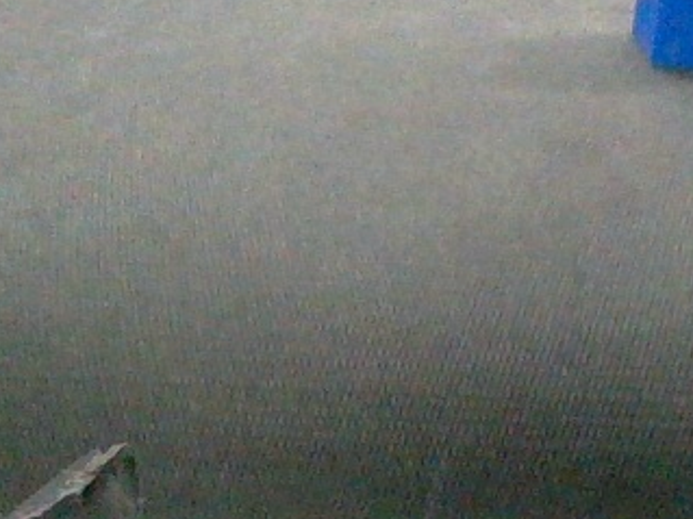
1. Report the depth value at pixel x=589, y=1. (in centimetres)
approx. 40.2 cm
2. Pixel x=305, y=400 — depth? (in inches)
approx. 7.2 in
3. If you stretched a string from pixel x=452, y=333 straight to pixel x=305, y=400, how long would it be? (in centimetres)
approx. 3.4 cm
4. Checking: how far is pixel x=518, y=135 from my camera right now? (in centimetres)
approx. 26.2 cm
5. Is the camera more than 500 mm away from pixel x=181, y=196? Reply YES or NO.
NO
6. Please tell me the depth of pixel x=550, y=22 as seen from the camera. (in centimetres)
approx. 37.1 cm
